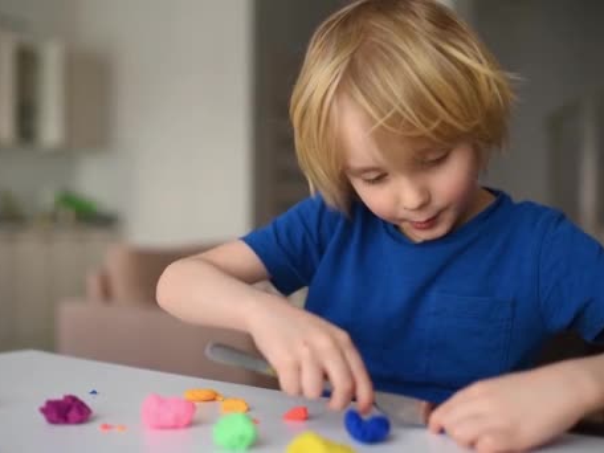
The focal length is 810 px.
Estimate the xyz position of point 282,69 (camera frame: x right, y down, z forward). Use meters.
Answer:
(-0.12, -0.99, 5.15)

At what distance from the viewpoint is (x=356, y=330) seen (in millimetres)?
901

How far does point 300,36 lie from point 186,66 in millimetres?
764

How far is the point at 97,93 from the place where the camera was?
564 cm

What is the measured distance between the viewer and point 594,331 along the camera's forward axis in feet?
2.47

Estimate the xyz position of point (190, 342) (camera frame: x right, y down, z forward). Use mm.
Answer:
(-294, 304, 2141)

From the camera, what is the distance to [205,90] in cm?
517

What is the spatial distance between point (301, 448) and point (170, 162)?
4990 millimetres

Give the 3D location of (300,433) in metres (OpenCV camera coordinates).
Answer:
(0.00, 0.14, 0.56)

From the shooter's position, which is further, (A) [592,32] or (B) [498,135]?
(A) [592,32]

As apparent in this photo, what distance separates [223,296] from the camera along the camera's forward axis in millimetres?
709

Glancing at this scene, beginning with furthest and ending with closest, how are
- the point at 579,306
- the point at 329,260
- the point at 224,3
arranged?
the point at 224,3, the point at 329,260, the point at 579,306

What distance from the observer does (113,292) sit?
2.46m

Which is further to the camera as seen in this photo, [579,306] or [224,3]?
[224,3]

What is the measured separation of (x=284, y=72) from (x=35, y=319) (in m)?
2.18

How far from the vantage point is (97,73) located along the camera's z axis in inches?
222

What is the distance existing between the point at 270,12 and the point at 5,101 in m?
1.72

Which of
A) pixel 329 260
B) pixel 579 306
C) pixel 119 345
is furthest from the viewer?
pixel 119 345

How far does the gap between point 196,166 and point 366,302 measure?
4.42 m

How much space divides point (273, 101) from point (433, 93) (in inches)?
178

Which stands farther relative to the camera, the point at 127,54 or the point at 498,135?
the point at 127,54

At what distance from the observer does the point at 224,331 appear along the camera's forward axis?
6.12ft

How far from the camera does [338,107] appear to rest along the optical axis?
0.73 metres
